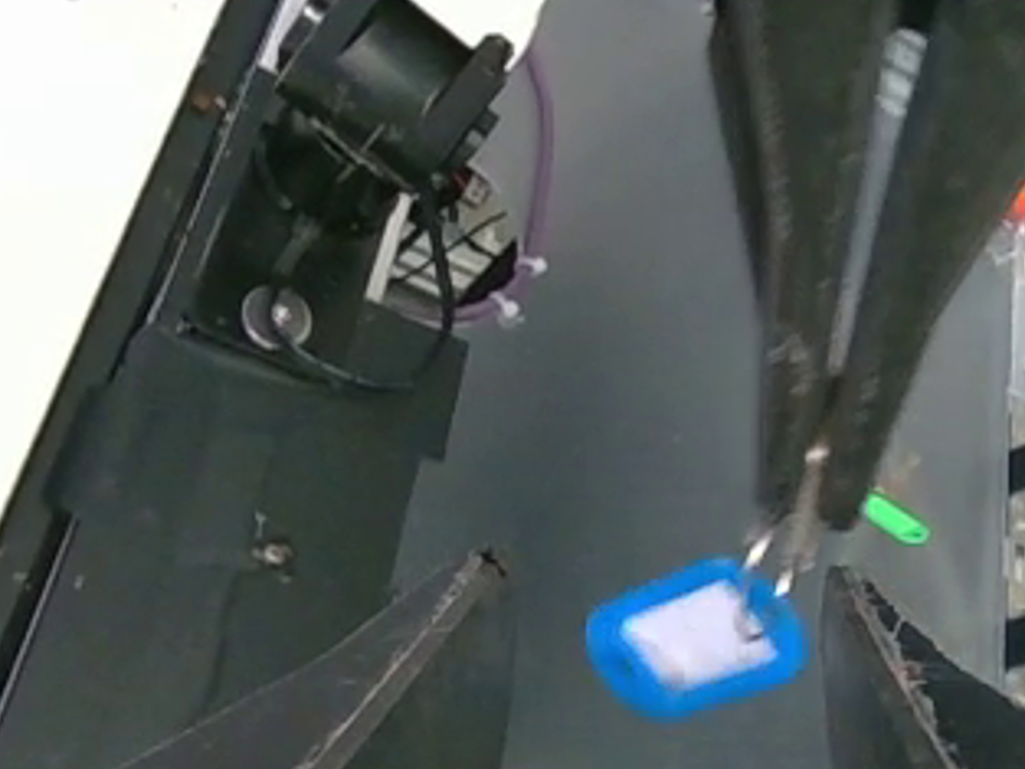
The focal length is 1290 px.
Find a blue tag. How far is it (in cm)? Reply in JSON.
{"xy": [705, 636], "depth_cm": 19.6}
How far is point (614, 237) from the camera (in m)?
0.70
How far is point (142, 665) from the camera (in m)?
0.49
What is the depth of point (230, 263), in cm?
55.1
